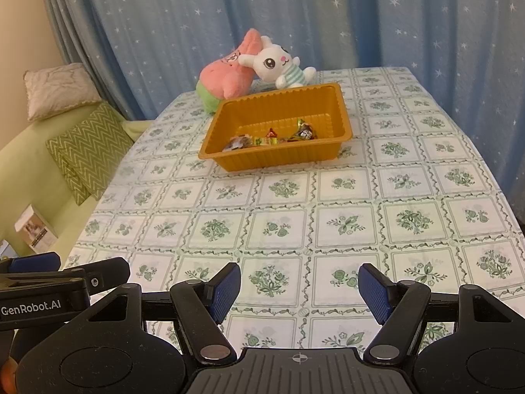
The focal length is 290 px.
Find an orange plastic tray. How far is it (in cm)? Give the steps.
Location: (341, 114)
Edge pixels: (204, 138), (349, 119)
Apparent size = √((349 - 204)² + (138 - 119)²) = 146 px
True size ≈ 27.3 cm
Depth = focal length · true size / apparent size = 290 · 27.3 / 146 = 54.2 cm
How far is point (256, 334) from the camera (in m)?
0.312
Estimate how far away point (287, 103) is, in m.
0.619
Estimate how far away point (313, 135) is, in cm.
54.3
